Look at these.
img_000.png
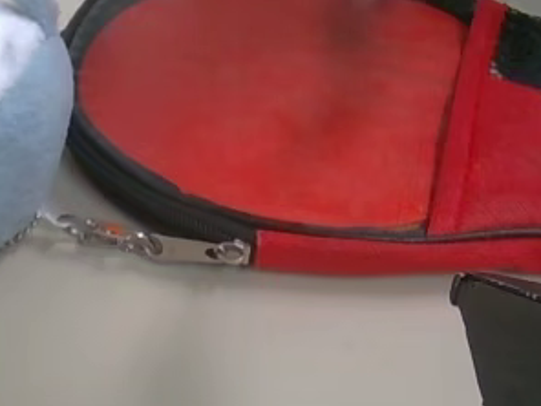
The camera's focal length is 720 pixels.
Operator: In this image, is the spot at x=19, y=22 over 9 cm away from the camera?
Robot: Yes.
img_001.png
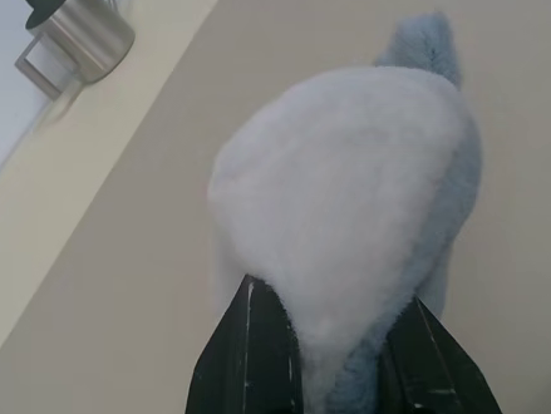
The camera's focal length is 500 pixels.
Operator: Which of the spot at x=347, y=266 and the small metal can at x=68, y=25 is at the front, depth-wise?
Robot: spot at x=347, y=266
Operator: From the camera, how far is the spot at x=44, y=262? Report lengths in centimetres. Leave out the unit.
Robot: 36.2
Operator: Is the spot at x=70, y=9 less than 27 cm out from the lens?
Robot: No.
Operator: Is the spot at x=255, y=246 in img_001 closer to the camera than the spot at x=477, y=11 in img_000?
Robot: Yes.
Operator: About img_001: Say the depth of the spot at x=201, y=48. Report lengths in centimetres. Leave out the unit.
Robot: 43.2
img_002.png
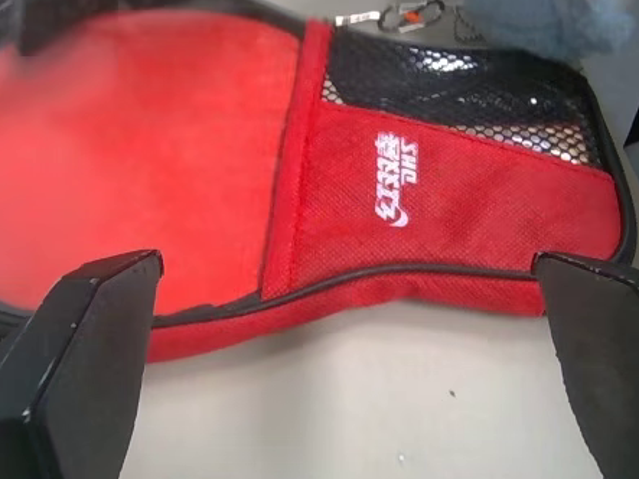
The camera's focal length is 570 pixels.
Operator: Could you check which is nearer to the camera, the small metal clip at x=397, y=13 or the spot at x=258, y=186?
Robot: spot at x=258, y=186
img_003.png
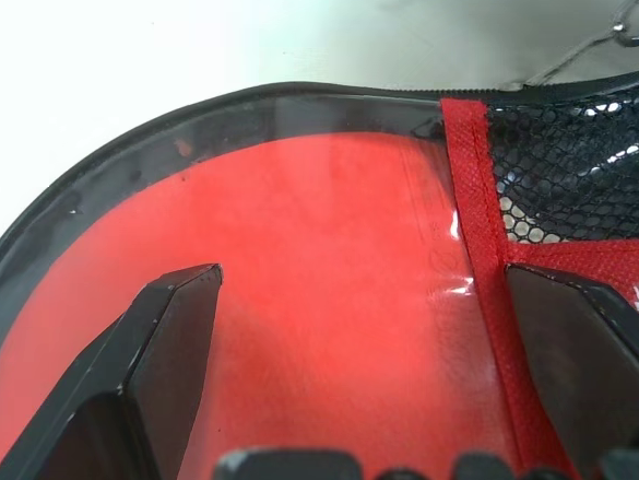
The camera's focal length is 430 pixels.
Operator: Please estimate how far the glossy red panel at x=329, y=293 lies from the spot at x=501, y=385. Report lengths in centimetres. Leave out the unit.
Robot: 4.4
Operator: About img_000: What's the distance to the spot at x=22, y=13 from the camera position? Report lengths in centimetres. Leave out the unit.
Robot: 20.4
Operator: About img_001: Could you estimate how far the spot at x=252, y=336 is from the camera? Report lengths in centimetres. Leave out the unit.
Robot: 6.4
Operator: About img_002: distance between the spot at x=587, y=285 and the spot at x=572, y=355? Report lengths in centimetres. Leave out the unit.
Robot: 1.3
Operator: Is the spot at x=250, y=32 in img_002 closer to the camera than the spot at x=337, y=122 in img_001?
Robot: No.
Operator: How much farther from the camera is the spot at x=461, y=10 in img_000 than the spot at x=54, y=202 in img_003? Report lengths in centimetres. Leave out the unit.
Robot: 18.5
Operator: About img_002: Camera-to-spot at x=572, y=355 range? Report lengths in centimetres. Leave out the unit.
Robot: 9.2
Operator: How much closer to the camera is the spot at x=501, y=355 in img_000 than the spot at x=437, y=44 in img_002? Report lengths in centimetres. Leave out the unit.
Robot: 16.3
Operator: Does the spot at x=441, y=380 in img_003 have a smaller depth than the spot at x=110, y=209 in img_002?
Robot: Yes.
